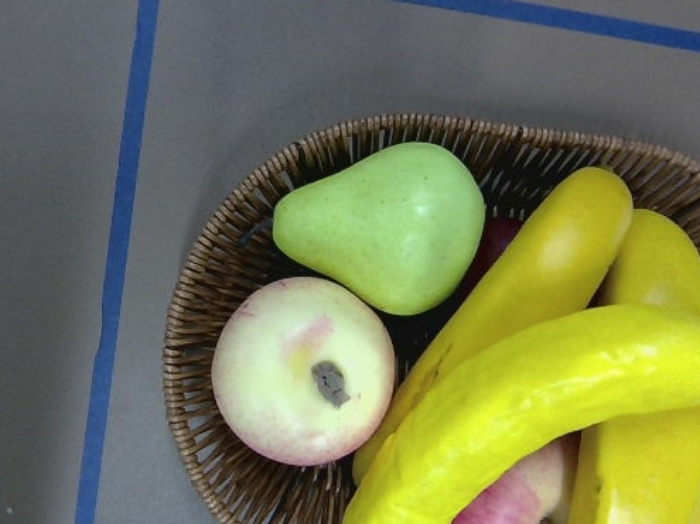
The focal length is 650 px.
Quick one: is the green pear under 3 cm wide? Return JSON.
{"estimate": false}

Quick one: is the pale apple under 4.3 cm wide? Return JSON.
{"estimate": false}

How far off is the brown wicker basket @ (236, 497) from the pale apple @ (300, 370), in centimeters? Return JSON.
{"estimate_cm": 8.6}

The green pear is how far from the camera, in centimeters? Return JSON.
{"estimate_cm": 27.0}

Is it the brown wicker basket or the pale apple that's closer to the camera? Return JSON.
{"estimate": "pale apple"}

